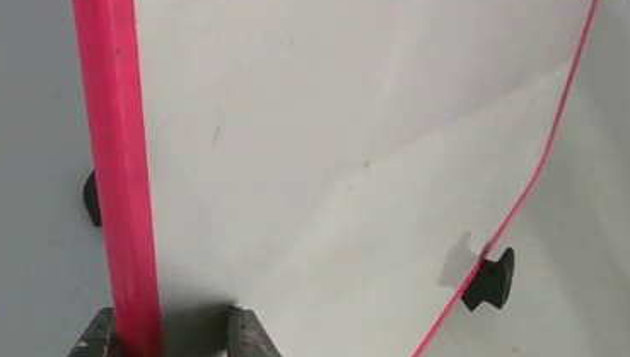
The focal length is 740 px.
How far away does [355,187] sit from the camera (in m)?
0.195

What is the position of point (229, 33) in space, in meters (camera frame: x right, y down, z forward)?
(-0.014, -0.023, 0.121)

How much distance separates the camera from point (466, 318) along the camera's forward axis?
1.317ft

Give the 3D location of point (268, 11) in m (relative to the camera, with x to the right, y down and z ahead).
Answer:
(-0.009, -0.029, 0.129)

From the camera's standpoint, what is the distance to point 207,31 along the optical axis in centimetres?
11.5

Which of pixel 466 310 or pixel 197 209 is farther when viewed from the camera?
pixel 466 310

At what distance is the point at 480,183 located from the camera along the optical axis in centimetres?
33.1

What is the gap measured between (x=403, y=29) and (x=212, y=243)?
3.11 inches

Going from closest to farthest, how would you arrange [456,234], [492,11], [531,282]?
[492,11], [456,234], [531,282]

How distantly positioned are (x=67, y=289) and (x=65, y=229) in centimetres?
2.4

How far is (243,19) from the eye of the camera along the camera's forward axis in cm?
12.3

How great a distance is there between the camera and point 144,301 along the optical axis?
12.4 centimetres

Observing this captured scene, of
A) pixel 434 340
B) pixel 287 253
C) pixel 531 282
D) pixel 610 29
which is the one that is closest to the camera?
pixel 287 253

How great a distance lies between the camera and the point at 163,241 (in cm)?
12.2

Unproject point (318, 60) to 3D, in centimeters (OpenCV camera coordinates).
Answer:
(0.0, -2.3, 15.2)

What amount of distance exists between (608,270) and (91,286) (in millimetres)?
363

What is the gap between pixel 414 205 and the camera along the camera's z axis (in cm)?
25.0

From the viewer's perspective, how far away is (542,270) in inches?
18.21

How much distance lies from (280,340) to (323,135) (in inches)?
2.13

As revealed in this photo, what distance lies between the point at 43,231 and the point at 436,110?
0.149 m

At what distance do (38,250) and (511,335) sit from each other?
268 mm

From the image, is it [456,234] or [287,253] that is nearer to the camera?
[287,253]

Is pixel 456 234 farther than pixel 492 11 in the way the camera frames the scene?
Yes
